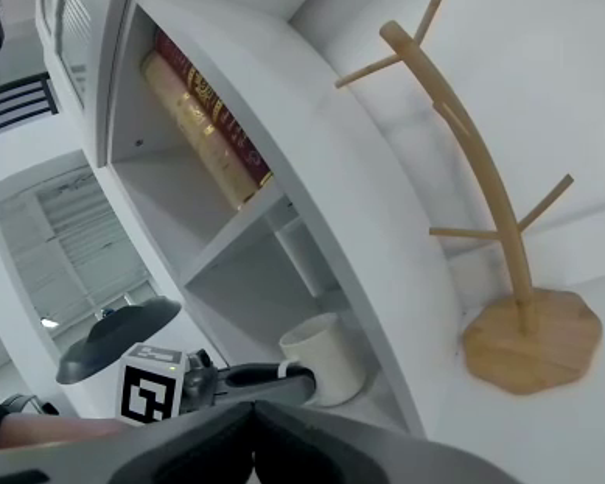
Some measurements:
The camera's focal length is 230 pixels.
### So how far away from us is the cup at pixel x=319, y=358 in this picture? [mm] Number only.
241

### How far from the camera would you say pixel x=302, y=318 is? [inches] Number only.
18.0

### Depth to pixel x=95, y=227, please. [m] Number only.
2.321

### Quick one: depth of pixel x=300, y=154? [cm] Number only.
15.4

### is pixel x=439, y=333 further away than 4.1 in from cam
Yes.

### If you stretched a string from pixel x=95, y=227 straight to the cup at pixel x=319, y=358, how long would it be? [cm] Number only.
336.4

